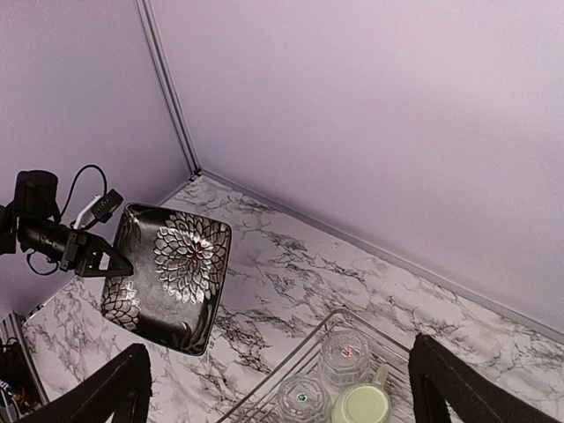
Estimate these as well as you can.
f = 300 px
Prompt: in the frame, does the dark square plate @ <177, 250> sit left or right of the pale green mug @ <365, 403>?
Options: right | left
Response: left

Prompt: If the camera-carrying gripper advances 2 inches, do the fingertips stop short of the point even with the pale green mug @ <365, 403>?
Options: No | Yes
Response: Yes

